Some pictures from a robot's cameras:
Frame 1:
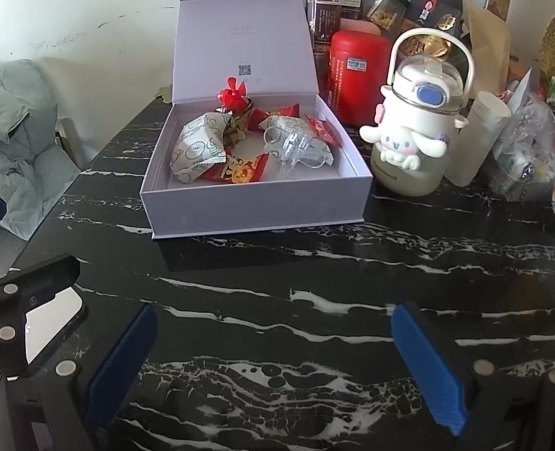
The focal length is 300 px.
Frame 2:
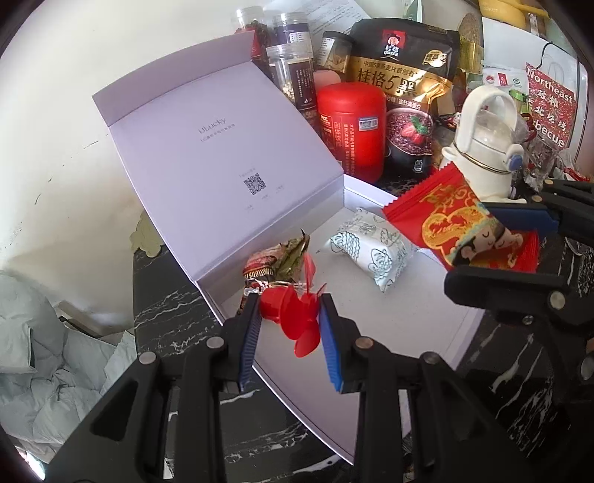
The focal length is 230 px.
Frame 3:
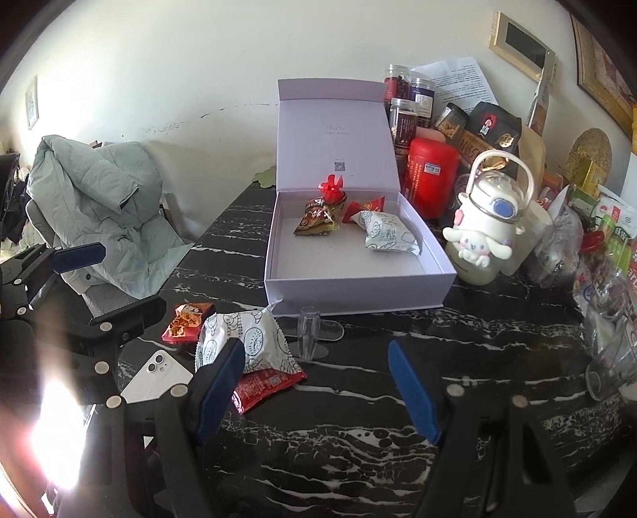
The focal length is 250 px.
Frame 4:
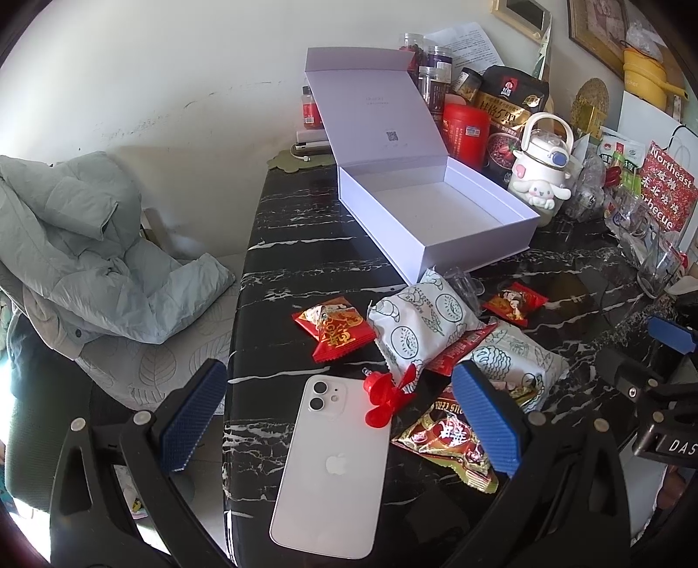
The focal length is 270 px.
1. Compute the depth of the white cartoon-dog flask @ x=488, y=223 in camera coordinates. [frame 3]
24.9 cm.
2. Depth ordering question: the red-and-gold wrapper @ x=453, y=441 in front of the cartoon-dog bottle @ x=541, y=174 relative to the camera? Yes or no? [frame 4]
Yes
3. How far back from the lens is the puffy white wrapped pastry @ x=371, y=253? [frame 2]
The camera is 21.0 cm from the puffy white wrapped pastry @ x=371, y=253.
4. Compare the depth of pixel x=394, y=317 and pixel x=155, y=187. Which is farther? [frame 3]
Pixel x=155, y=187.
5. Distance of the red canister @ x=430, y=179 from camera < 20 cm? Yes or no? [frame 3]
No
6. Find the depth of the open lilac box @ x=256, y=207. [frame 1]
28.5 cm, roughly.
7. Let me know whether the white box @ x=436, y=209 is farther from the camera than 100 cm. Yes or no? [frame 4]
No
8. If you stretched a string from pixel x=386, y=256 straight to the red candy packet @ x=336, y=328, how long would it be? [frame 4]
Estimated: 13.7 cm.
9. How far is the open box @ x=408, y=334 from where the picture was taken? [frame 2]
Estimated at 18.8 cm.
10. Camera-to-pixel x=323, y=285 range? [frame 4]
About 29.3 cm from the camera.
